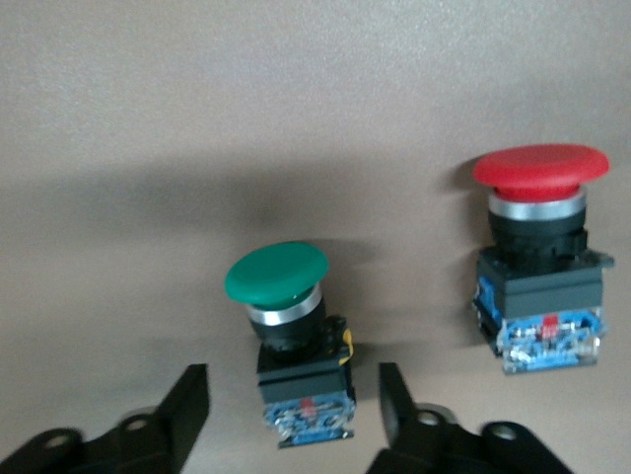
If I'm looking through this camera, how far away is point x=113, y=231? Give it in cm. 15.3 cm.
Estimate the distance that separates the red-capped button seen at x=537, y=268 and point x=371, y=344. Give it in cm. 7.3 cm.
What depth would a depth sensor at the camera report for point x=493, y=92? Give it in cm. 12.9 cm.
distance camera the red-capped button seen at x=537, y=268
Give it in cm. 12.3 cm.
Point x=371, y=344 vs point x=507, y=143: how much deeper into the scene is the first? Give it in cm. 3.0 cm.
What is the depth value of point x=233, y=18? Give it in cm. 12.6 cm.
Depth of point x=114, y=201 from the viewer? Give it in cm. 14.9 cm.
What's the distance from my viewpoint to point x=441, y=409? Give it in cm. 11.2 cm.
